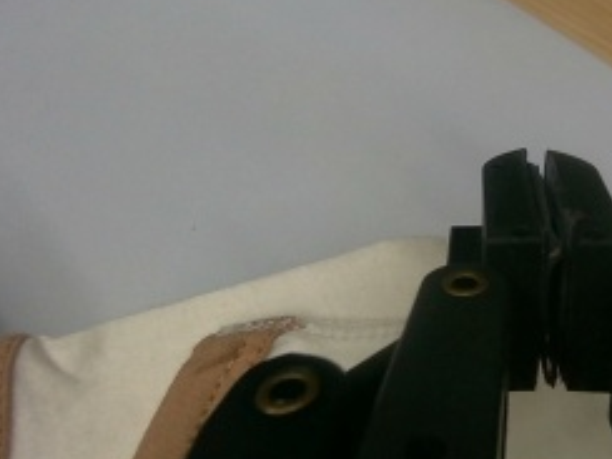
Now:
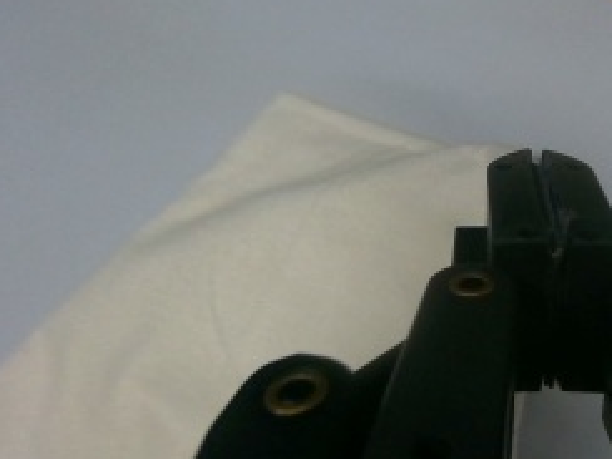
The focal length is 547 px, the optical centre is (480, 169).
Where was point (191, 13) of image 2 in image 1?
[424, 175]
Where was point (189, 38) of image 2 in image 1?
[425, 207]
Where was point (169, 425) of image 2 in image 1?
out of view
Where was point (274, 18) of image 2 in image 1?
hidden
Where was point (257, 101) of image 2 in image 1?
hidden
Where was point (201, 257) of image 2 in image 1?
out of view
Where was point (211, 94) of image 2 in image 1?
hidden
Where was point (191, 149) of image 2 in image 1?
hidden
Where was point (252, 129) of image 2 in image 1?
hidden
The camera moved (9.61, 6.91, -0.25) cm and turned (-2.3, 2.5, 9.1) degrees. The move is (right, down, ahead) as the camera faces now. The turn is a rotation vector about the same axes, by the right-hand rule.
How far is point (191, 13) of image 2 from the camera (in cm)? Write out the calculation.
In image 1: (424, 175)
Lens distortion: small
With the camera's turn undone = (424, 175) rotated by (2.3, -2.5, -9.1) degrees = (400, 164)
Parallax in x = 400 − 191 = 209 px
Pixels from centre = 400 − 480 = -80 px
Depth = (focal length × move right − pixels from centre × move ahead) / parallax = (547 × 9.61 − (-80) × (-0.25)) / 209 = (5256.67 − 20) / 209 = 5236.67 / 209 = 25.1 cm
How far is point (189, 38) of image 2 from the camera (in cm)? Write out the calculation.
In image 1: (425, 207)
Lens distortion: small
With the camera's turn undone = (425, 207) rotated by (2.3, -2.5, -9.1) degrees = (406, 195)
Parallax in x = 406 − 189 = 217 px
Pixels from centre = 406 − 480 = -74 px
Depth = (focal length × move right − pixels from centre × move ahead) / parallax = (547 × 9.61 − (-74) × (-0.25)) / 217 = (5256.67 − 18.5) / 217 = 5238.17 / 217 = 24.1 cm
